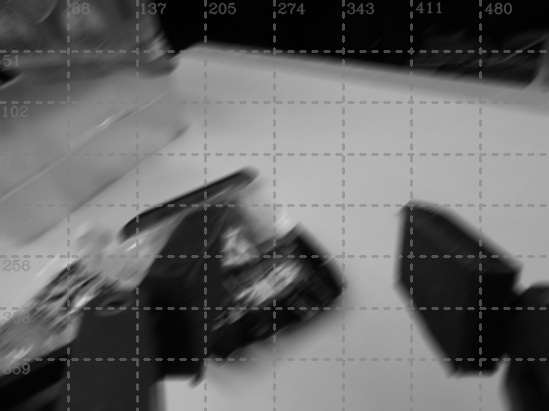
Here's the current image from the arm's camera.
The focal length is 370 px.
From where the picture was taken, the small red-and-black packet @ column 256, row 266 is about 24.3 centimetres away.
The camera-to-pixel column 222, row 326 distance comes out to 21.4 centimetres.
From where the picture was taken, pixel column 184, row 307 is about 7.1 centimetres away.
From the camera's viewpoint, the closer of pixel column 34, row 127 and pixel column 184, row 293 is pixel column 184, row 293.
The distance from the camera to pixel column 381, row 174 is 30.0 centimetres.
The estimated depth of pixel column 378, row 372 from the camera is 19.0 centimetres.
